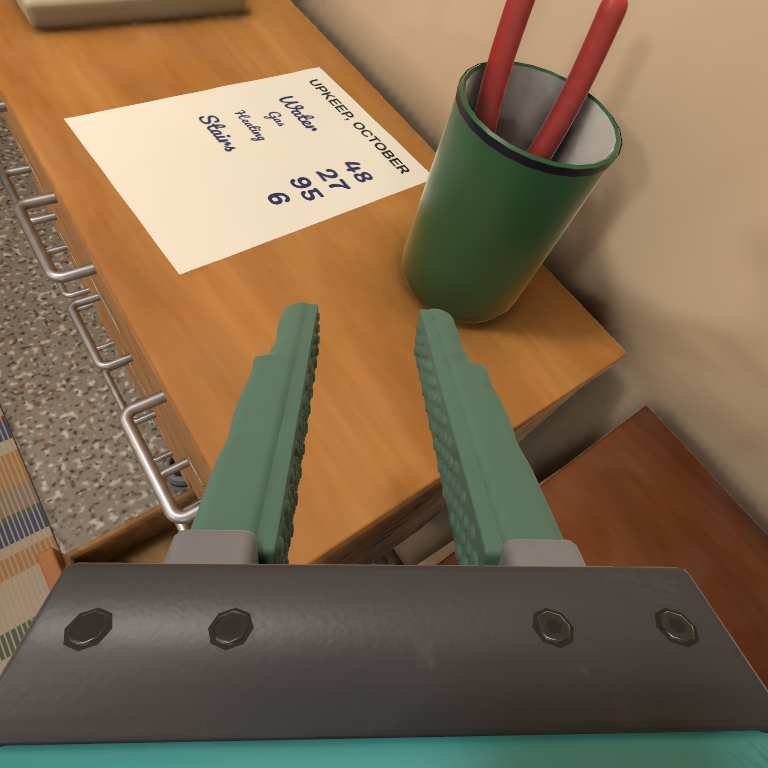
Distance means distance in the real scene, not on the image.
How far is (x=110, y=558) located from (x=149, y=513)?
0.368ft

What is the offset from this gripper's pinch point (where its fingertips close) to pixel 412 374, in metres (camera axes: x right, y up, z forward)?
(0.024, -0.013, 0.145)

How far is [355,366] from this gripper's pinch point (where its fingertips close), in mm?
140

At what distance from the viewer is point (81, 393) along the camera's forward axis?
1.134 meters

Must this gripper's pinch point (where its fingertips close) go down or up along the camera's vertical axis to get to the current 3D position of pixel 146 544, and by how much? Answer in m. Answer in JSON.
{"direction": "down", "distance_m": 0.253}

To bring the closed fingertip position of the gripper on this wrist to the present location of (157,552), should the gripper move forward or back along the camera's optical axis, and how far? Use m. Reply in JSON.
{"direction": "forward", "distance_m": 0.541}

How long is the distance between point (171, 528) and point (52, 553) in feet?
0.531

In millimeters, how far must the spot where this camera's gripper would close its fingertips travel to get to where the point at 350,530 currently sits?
131

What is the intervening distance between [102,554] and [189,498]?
0.430 ft

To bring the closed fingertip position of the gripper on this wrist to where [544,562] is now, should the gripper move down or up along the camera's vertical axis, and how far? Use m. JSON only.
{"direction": "down", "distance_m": 0.047}

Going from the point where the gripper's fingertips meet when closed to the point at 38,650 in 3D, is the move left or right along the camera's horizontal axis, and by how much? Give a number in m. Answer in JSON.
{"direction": "left", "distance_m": 0.030}

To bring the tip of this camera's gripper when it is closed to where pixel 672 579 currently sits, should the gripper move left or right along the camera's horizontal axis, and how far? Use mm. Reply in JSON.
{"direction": "right", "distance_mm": 43}

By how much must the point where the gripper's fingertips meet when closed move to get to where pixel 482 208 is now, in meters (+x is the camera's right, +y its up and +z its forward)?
(0.058, 0.074, 0.092)

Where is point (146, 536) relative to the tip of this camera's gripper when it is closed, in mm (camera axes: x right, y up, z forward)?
(-337, -239, 536)

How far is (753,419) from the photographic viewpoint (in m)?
0.332

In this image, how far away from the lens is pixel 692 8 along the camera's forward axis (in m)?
0.267

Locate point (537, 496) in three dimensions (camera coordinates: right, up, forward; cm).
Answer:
(2.8, -2.1, 9.0)

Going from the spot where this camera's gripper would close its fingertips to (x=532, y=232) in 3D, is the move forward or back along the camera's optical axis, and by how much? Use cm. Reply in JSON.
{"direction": "forward", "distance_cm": 10.0}

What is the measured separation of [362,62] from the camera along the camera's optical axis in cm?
50.0

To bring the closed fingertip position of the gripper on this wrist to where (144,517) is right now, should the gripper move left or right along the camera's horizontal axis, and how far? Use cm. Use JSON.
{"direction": "left", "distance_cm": 31.2}
